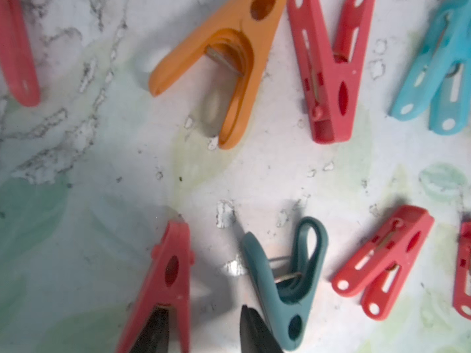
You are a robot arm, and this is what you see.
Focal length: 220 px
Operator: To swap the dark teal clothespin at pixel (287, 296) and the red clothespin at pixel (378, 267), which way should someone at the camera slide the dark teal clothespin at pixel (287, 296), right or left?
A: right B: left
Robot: A
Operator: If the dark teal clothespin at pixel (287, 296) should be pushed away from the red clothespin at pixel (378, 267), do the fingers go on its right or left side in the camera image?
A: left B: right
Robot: B
